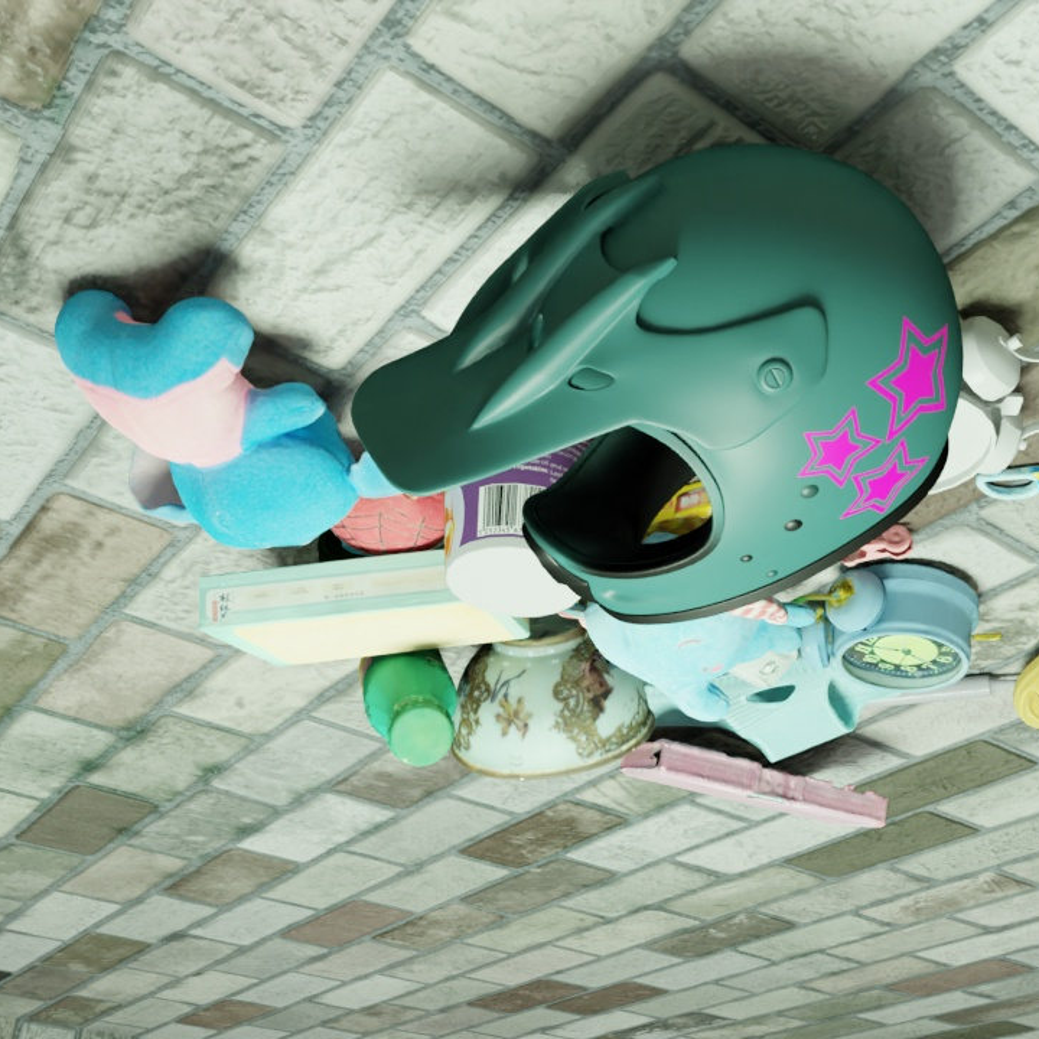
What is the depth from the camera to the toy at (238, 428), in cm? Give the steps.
Edge pixels: (90, 288), (300, 546)
True size across the line of sight ≈ 19.5 cm
Apparent size = √((300 - 90)² + (546 - 288)²) = 333 px
Focal length ≈ 1320 px
Distance from the camera = focal length × true size / apparent size = 1320 × 19.5 / 333 = 77.3 cm
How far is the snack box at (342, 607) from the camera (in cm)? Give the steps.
Edge pixels: (198, 586), (528, 632)
True size across the line of sight ≈ 23.1 cm
Apparent size = √((528 - 198)² + (632 - 586)²) = 333 px
Distance from the camera = focal length × true size / apparent size = 1320 × 23.1 / 333 = 91.6 cm
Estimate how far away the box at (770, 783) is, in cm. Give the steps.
Edge pixels: (627, 754), (887, 813)
True size across the line of sight ≈ 24.4 cm
Apparent size = √((887 - 627)² + (813 - 754)²) = 267 px
Distance from the camera = focal length × true size / apparent size = 1320 × 24.4 / 267 = 120.6 cm
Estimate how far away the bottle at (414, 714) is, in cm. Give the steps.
Edge pixels: (414, 651), (415, 766)
True size across the line of sight ≈ 8.6 cm
Apparent size = √((415 - 414)² + (766 - 651)²) = 115 px
Distance from the camera = focal length × true size / apparent size = 1320 × 8.6 / 115 = 98.7 cm
